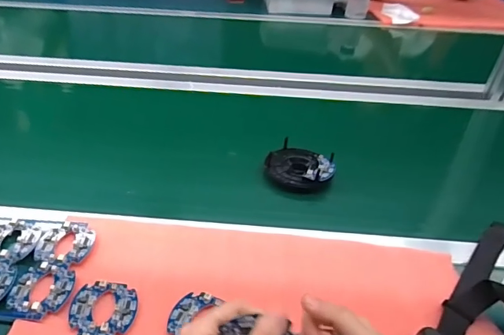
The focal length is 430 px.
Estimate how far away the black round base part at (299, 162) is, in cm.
67.4
